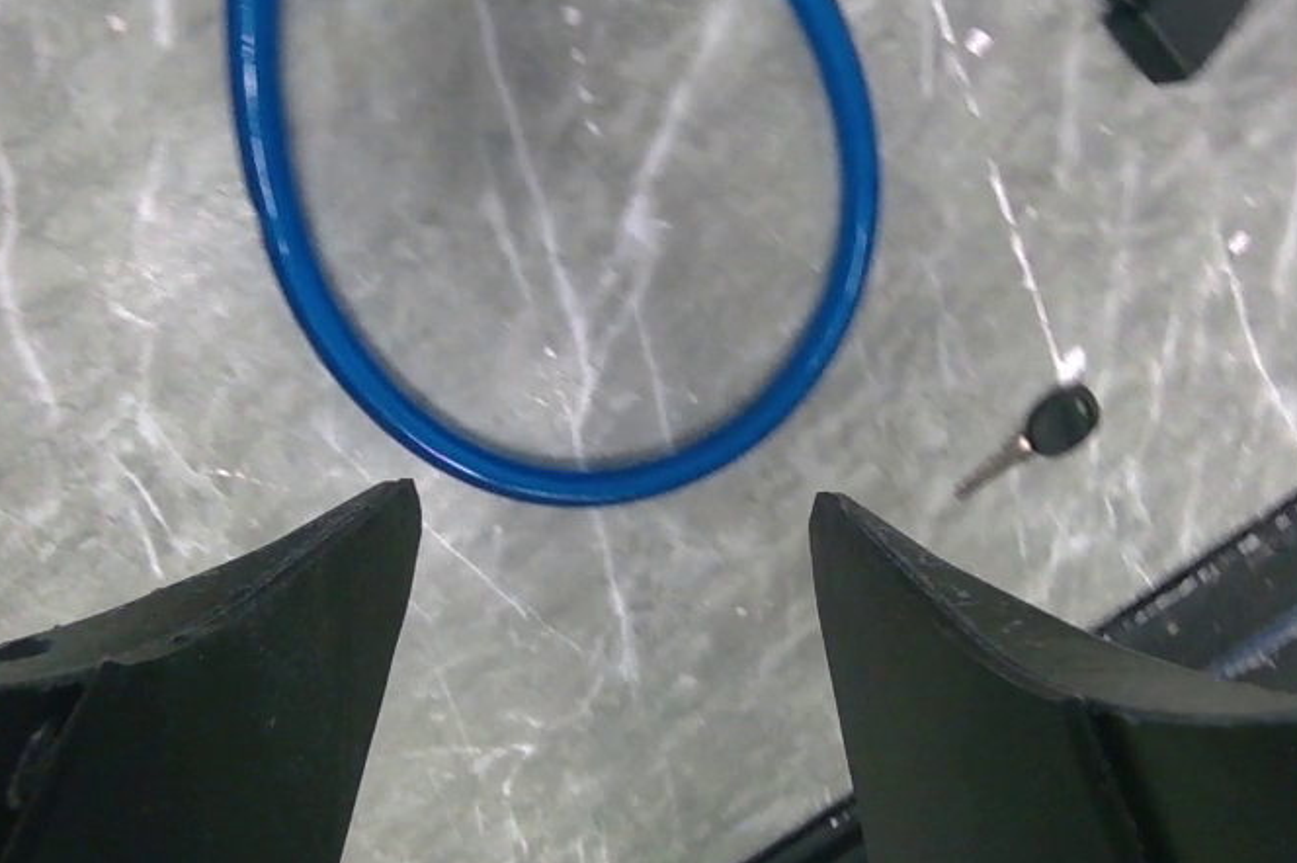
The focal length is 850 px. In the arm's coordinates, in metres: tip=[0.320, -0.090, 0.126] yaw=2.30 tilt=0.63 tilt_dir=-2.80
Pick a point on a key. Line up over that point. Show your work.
Key: at (1061, 424)
Going straight down, the gripper lands at: (529, 347)
Offset right in the picture ~ 0.201 m
Offset up in the picture ~ -0.041 m
Picture right, in the arm's axes = (cos(yaw), sin(yaw)) = (cos(2.30), sin(2.30)) = (-0.666, 0.746)
Picture up, in the arm's axes = (-sin(yaw), cos(yaw)) = (-0.746, -0.666)
Move = offset right * picture right + offset up * picture up = 0.201 * (-0.666, 0.746) + (-0.041) * (-0.746, -0.666) = (-0.103, 0.177) m
New position = tip + move = (0.320, -0.090) + (-0.103, 0.177) = (0.217, 0.087) m
Distance to move = sqrt((-0.103)**2 + 0.177**2) = 0.205 m
Lined up before moving (within 0.02 m)? 0.205 >= 0.02, so no
